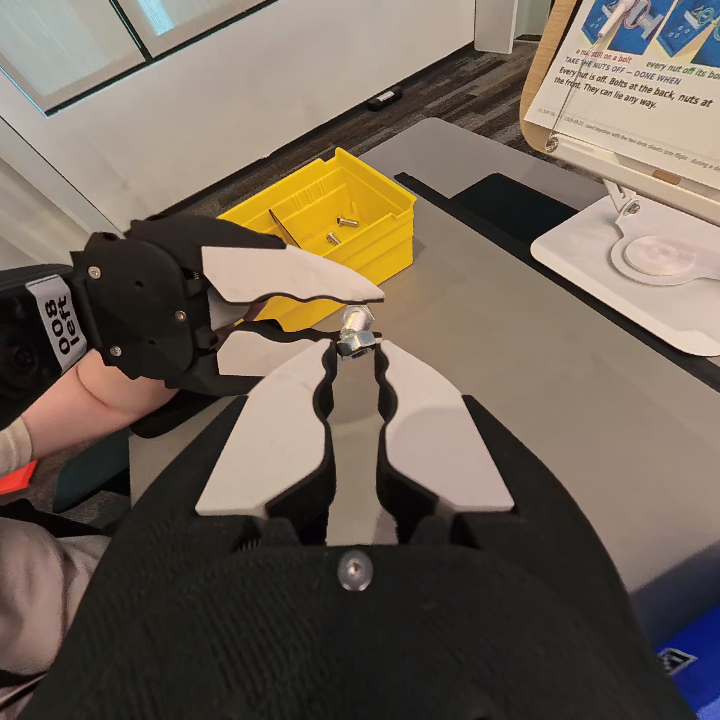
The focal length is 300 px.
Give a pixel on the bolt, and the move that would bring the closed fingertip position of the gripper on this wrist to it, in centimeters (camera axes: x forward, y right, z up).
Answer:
[352, 320], offset (1.0, -0.2, 1.4)

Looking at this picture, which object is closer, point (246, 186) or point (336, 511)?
point (336, 511)

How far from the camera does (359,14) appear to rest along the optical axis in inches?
84.27

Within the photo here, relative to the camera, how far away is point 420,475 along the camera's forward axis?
0.232ft

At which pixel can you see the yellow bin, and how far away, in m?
(331,230), 0.535 m

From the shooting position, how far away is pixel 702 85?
0.20m

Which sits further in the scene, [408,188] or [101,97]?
[101,97]

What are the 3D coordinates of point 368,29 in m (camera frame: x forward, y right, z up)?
(2.218, 0.065, 2.427)

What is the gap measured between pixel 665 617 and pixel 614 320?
260 millimetres

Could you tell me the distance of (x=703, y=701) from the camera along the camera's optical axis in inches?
5.20

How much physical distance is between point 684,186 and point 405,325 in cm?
26.2

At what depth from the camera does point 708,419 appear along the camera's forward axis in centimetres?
26.3

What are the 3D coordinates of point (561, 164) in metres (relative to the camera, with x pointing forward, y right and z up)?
(1.481, 0.988, 0.957)

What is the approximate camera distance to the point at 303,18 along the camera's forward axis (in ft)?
6.66

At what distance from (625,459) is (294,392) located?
0.31 m

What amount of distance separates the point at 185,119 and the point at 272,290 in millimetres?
2784

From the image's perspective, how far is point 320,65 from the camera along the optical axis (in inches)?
87.64

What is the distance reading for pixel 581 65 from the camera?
25.8 centimetres

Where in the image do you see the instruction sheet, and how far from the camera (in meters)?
[639,74], 0.230 meters
